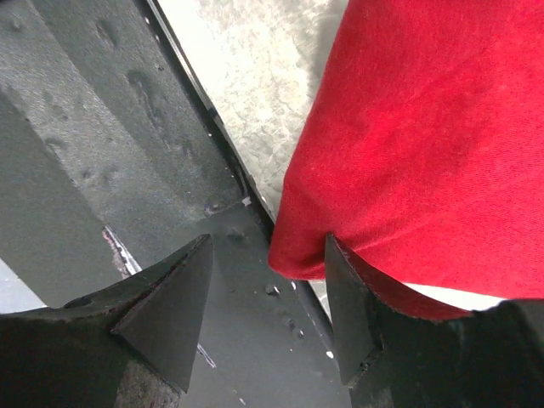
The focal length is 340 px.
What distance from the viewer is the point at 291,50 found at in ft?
0.42

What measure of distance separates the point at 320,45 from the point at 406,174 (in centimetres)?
6.1

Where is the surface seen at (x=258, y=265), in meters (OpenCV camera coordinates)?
(-0.010, 0.031, 0.164)

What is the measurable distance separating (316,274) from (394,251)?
0.04 meters

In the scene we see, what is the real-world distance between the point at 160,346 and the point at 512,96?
0.15 m

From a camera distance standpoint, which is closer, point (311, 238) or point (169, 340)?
point (169, 340)

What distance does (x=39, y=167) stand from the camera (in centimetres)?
14.1

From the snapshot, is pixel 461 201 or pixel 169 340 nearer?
pixel 169 340

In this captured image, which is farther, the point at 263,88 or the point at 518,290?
the point at 518,290

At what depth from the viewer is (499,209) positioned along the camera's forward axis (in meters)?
0.14

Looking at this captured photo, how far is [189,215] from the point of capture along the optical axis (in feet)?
0.50

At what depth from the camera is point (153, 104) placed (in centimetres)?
13.3

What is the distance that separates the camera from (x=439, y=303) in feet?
0.25

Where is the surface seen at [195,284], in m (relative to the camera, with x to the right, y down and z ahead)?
(-0.030, 0.030, 0.120)

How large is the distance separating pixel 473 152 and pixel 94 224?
0.537 ft

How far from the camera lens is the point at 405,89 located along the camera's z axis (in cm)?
12.1

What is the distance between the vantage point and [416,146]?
132mm

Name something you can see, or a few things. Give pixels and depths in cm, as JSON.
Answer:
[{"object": "dark metal rail", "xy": [127, 127], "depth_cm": 13.6}]
